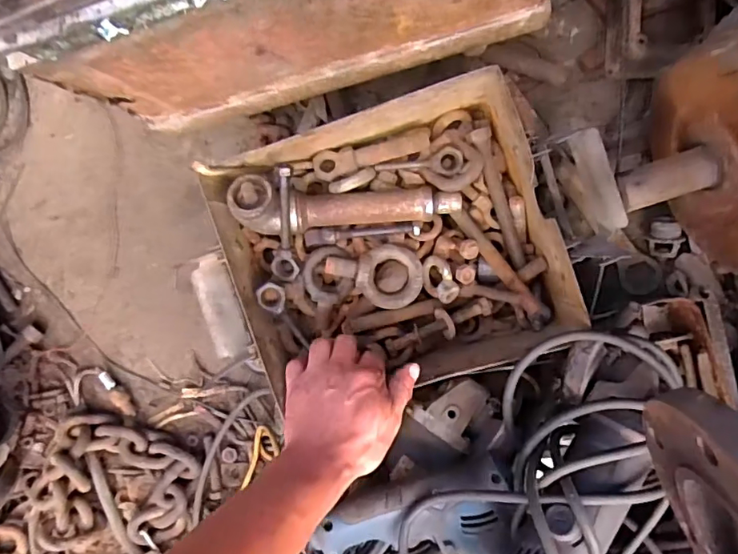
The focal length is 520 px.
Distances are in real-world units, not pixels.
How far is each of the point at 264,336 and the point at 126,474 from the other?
0.323 metres

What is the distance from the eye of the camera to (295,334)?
0.545 metres

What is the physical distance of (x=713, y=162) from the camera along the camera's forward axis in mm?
474

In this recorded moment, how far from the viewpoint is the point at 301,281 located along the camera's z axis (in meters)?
0.547

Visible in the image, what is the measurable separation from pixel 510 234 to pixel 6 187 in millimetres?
635

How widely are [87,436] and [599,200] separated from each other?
2.133ft

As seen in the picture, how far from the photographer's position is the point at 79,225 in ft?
2.225

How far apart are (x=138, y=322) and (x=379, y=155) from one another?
14.60 inches

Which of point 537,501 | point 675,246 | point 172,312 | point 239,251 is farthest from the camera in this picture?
point 172,312

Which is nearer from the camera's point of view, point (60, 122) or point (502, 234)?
point (502, 234)

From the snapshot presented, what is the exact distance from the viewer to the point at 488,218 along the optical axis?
1.871 ft

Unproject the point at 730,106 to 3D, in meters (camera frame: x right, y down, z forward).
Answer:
(0.303, -0.142, 0.438)

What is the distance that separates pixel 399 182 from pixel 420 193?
4.7 cm

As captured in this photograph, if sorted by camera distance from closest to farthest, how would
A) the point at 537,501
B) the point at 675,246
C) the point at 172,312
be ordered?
the point at 537,501 → the point at 675,246 → the point at 172,312

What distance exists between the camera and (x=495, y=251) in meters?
0.545

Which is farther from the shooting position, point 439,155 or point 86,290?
point 86,290

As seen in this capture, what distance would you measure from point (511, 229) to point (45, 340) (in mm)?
599

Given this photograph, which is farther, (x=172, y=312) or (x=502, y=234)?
(x=172, y=312)

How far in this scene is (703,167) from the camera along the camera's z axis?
0.474 metres

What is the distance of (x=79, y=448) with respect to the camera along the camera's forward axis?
2.110 ft

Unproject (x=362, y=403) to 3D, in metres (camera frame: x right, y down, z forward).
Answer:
(-0.005, 0.103, 0.426)

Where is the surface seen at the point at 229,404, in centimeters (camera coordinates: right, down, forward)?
(-17.7, 16.2, 66.3)

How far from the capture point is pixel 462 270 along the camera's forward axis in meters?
0.546
